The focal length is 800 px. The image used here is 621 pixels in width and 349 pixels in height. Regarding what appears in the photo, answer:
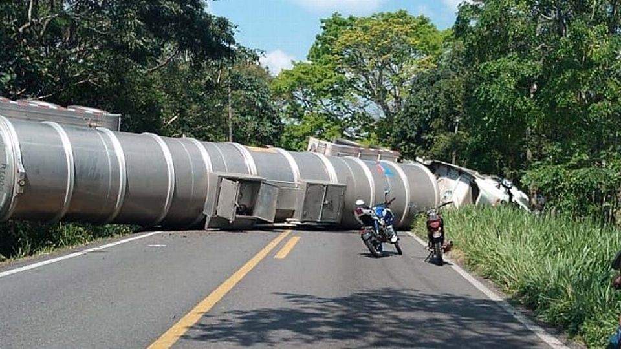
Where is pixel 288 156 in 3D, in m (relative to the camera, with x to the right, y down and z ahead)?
(-0.69, -0.58, 25.28)

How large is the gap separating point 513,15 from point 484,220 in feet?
26.5

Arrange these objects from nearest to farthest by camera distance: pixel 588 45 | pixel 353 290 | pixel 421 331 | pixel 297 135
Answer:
pixel 421 331 → pixel 353 290 → pixel 588 45 → pixel 297 135

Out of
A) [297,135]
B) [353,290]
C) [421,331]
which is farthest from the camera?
[297,135]

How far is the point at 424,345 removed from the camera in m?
7.29

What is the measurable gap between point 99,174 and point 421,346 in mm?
13403

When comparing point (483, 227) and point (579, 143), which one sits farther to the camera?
point (579, 143)

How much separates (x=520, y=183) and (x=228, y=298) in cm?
2275

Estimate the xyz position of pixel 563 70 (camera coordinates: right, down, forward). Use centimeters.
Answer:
(723, -297, 2289)

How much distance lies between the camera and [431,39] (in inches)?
1880

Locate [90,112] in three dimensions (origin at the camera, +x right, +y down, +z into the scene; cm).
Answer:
(-576, -162, 2098)

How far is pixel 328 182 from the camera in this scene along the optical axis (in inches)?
977

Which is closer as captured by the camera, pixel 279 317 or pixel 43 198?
pixel 279 317

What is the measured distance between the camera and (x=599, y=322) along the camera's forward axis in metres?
7.80

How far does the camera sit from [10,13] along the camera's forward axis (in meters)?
23.6

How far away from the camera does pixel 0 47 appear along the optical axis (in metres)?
24.0

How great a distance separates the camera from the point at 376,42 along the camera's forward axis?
155ft

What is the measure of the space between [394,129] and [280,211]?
20958 millimetres

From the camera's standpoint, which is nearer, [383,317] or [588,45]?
[383,317]

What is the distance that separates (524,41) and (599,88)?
3.00 metres

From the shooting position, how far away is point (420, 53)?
47281 millimetres

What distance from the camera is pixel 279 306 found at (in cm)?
911

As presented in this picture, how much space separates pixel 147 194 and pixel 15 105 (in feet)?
12.6
